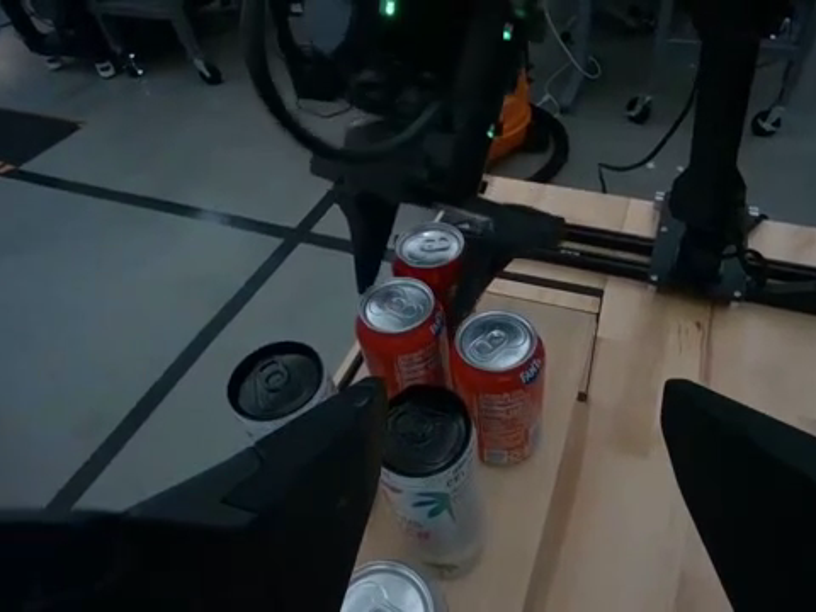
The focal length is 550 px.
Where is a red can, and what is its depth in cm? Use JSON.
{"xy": [402, 320], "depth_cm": 35.9}
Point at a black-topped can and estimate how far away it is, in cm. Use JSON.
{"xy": [281, 383], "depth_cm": 30.7}
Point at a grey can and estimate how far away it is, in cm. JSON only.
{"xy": [391, 587], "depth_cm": 26.1}
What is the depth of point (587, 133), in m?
2.671
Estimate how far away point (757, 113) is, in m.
2.644
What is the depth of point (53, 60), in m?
3.544
